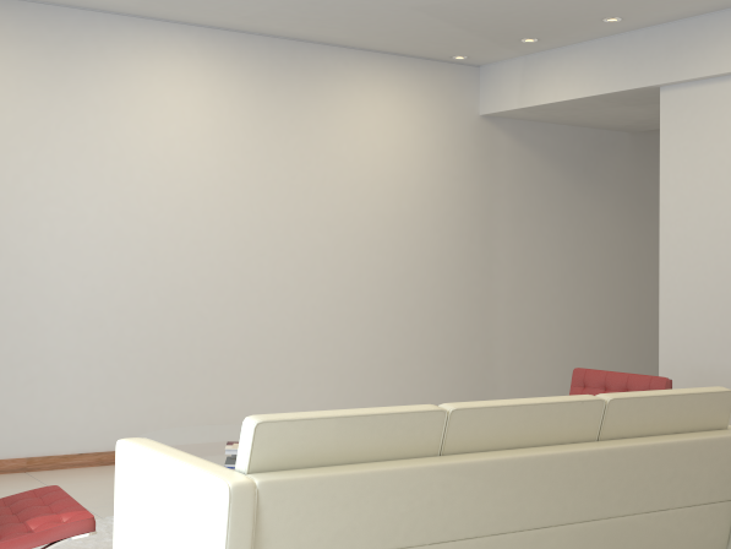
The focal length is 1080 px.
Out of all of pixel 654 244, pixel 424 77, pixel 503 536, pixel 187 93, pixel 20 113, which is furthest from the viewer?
pixel 654 244

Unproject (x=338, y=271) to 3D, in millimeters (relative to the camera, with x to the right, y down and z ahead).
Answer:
(-216, -27, 8645)

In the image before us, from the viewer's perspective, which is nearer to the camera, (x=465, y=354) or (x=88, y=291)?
(x=88, y=291)

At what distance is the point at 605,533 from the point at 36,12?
515 centimetres

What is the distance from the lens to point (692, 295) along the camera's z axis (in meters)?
7.63

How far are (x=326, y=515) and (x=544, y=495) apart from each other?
3.14 ft

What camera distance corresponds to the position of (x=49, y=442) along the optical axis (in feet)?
24.2

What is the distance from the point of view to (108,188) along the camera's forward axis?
7571mm

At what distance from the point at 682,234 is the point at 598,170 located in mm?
2616

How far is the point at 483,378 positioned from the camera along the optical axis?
9.48 m

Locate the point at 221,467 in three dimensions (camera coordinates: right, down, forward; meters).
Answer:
(-0.48, 0.63, 3.58)

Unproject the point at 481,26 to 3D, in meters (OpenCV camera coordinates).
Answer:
(0.85, -1.82, 7.88)

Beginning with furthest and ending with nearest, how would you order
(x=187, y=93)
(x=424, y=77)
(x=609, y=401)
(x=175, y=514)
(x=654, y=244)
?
(x=654, y=244), (x=424, y=77), (x=187, y=93), (x=609, y=401), (x=175, y=514)

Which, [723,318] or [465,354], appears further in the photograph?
[465,354]

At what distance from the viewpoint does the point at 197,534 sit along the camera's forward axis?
11.6 feet

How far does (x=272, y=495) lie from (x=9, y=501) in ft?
6.09

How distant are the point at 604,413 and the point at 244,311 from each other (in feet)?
14.0

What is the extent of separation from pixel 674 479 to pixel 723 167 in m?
3.50

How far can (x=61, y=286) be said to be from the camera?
24.3ft

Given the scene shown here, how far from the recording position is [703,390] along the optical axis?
467 centimetres

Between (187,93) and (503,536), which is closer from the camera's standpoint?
(503,536)

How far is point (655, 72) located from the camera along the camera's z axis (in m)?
7.79

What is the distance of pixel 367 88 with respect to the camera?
878cm
